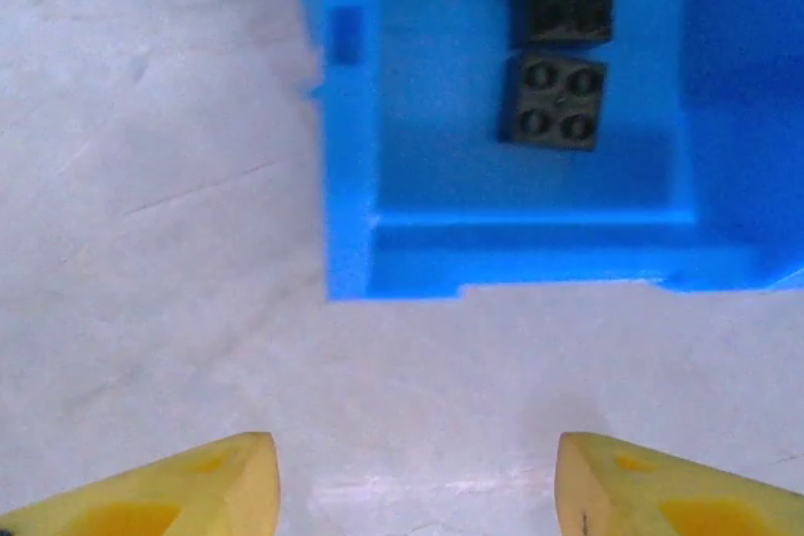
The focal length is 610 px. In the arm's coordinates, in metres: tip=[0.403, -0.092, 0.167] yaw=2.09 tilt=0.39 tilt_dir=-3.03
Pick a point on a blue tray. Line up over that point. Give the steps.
Blue tray: at (351, 171)
Where the gripper would land: (353, 290)
Error right in the picture ≈ -0.006 m
Error up in the picture ≈ 0.045 m
Picture right, in the arm's axes = (cos(yaw), sin(yaw)) = (cos(2.09), sin(2.09)) = (-0.496, 0.868)
Picture up, in the arm's axes = (-sin(yaw), cos(yaw)) = (-0.868, -0.496)
Move = error right × picture right + error up × picture up = -0.006 × (-0.496, 0.868) + 0.045 × (-0.868, -0.496) = (-0.036, -0.028) m
Target = tip + move = (0.403, -0.092) + (-0.036, -0.028) = (0.367, -0.120) m
Length of the move = √((-0.036)² + (-0.028)²) = 0.046 m
Lined up before the move (within 0.02 m)? 0.046 ≥ 0.02, so no
